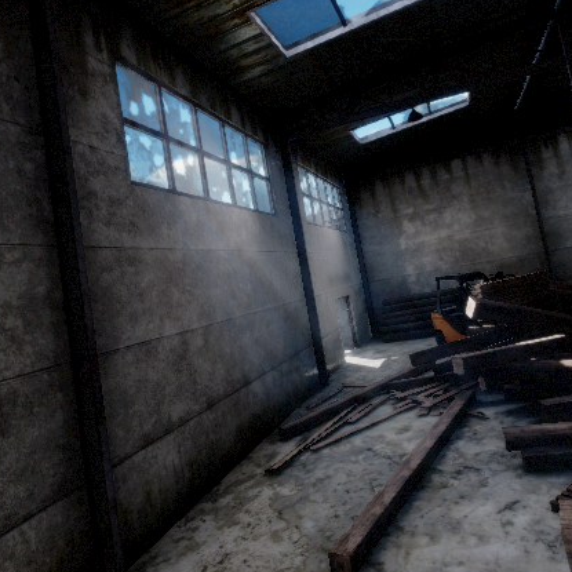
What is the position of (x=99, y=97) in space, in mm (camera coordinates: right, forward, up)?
(-2599, 6332, 2692)

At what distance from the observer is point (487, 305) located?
215 inches

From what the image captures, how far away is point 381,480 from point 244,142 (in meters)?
8.01

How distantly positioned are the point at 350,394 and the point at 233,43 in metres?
8.06

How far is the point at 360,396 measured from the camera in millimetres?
10300

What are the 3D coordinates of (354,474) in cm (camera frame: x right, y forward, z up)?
(107, 683, -278)

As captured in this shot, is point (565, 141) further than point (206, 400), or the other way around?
point (565, 141)

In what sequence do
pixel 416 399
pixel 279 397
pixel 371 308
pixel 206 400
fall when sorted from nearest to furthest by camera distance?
pixel 206 400 → pixel 416 399 → pixel 279 397 → pixel 371 308

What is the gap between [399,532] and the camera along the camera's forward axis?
5.15 m

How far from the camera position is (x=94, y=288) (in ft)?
19.2

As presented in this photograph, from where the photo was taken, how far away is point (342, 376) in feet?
44.0

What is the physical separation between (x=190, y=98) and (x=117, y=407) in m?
5.85

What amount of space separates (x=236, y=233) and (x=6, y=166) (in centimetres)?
494

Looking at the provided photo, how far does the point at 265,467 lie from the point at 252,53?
322 inches

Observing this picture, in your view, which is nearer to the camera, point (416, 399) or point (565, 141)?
point (416, 399)

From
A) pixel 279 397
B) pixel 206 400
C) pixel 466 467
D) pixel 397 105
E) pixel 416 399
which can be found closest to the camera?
pixel 466 467

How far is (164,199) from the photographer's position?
7.39 meters

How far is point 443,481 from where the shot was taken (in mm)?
6008

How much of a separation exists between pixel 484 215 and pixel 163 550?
1703cm

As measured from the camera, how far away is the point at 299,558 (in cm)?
515

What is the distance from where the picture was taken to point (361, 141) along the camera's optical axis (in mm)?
16932

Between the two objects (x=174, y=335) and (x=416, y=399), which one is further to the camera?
(x=416, y=399)

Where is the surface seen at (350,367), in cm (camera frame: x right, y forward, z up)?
(217, 1456, -259)
